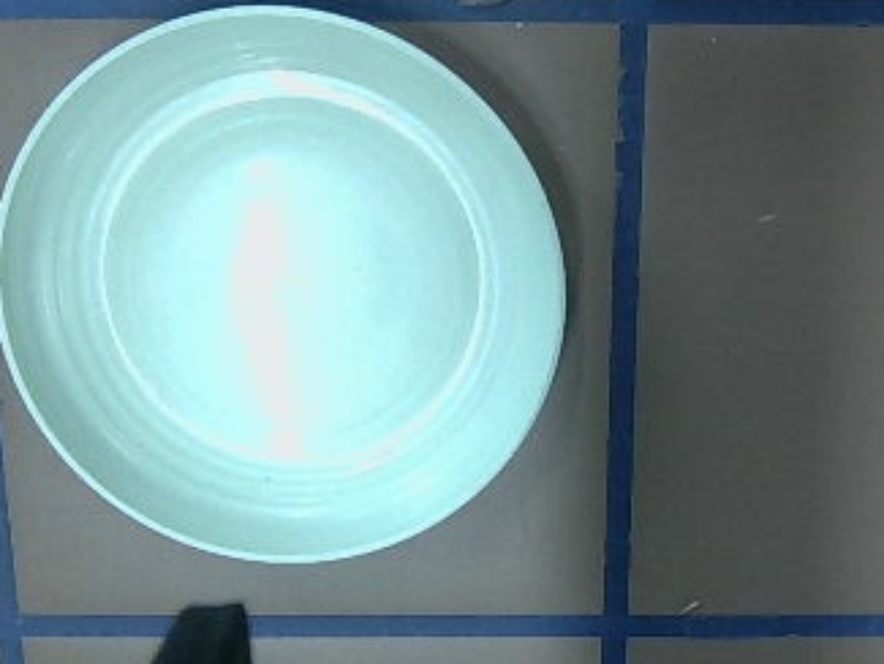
Prompt: Compute the distance from the fingertips to the plate at (281,251).
A) 6.7cm
B) 32.3cm
C) 3.0cm
D) 14.7cm
Response: B)

